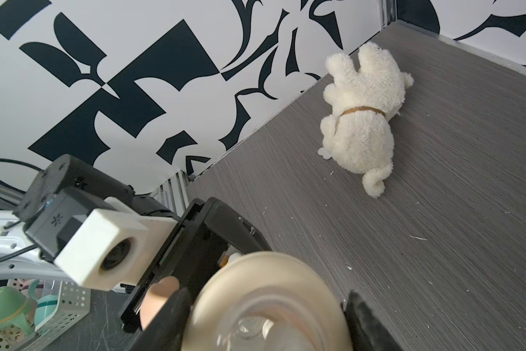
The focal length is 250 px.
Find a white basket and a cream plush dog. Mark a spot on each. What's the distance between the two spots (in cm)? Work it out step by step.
White basket: at (72, 309), depth ≈ 57.3 cm
Cream plush dog: at (364, 95), depth ≈ 45.4 cm
Gap across the image ≈ 76.8 cm
Depth gap = 57.3 - 45.4 = 11.9 cm
Total distance = sqrt(gap across the image^2 + depth gap^2) = sqrt(76.8^2 + 11.9^2) = 77.7 cm
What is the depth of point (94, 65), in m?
0.499
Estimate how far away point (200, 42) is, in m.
0.556
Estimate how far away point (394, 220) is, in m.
0.419
